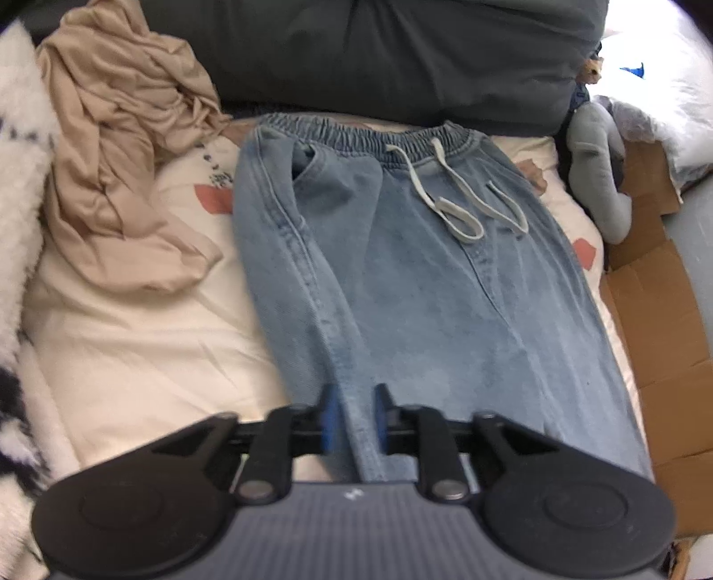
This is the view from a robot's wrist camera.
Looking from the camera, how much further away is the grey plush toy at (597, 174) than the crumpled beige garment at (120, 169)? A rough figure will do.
Just about 24 cm.
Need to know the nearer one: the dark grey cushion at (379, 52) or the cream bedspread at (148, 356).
Going with the cream bedspread.
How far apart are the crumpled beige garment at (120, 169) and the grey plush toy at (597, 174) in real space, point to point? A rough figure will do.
Straight line: 64 cm.
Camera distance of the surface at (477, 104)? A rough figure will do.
About 38 cm.
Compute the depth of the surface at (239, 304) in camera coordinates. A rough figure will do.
It's about 23 cm away.
